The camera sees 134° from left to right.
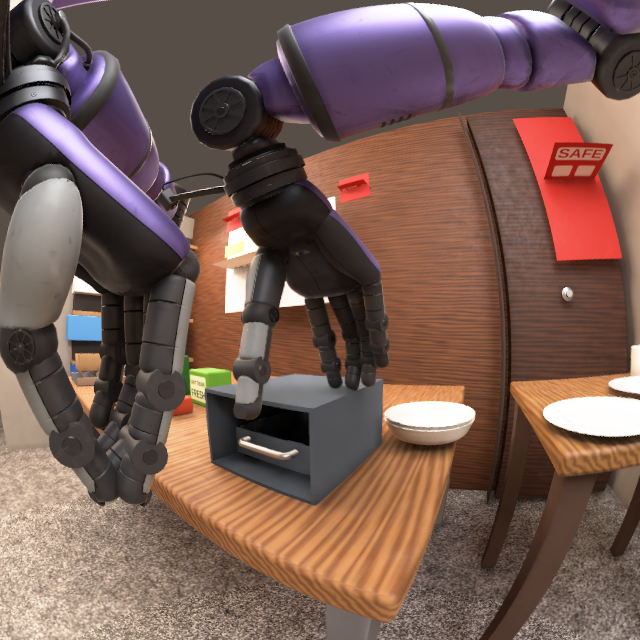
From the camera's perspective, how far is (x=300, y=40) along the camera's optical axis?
13.9 centimetres

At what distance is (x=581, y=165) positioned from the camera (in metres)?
0.743

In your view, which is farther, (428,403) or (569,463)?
(428,403)

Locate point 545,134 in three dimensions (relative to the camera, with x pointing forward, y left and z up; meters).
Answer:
(0.920, -1.278, 1.052)

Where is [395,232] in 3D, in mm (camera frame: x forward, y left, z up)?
(1622, -474, 550)

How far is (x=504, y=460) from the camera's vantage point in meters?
1.083

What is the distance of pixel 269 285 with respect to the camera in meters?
0.294

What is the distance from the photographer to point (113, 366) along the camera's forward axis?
0.631 feet

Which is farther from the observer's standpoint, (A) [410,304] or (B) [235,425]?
(A) [410,304]

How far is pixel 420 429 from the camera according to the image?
452 millimetres

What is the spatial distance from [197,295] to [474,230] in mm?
2565

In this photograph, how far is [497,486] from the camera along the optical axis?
1.080 meters

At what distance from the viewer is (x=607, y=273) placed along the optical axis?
83.6 centimetres

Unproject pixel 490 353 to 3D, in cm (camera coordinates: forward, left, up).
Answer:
(129.5, -93.2, -18.3)

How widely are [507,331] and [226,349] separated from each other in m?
2.189

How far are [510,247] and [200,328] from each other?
2687mm

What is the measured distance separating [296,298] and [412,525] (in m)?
1.552

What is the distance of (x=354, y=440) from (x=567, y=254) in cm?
135.4

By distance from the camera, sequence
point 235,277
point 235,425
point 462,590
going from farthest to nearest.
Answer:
point 235,277, point 462,590, point 235,425

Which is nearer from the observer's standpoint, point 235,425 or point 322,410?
point 322,410

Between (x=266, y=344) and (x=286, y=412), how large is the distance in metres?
0.344

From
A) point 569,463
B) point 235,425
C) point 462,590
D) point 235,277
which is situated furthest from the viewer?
point 235,277

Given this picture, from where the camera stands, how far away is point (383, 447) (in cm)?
50.3
